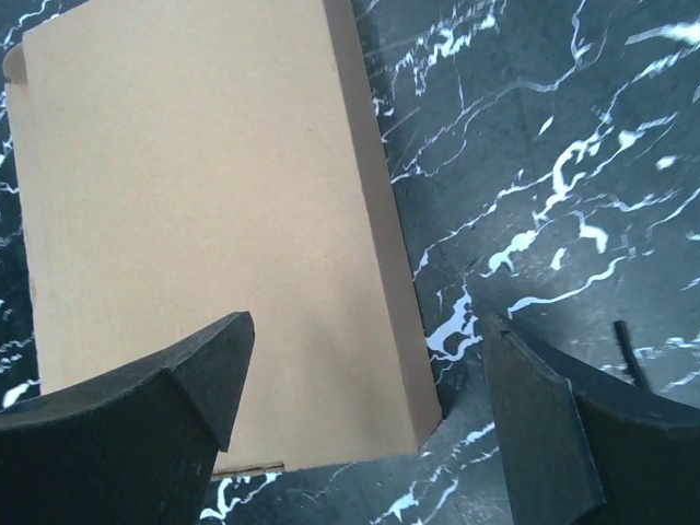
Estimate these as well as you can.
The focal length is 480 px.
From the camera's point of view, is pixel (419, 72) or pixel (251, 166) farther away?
Pixel (419, 72)
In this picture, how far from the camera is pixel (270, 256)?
21.7 centimetres
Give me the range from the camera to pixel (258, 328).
21.5 centimetres
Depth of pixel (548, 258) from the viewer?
23.1 centimetres
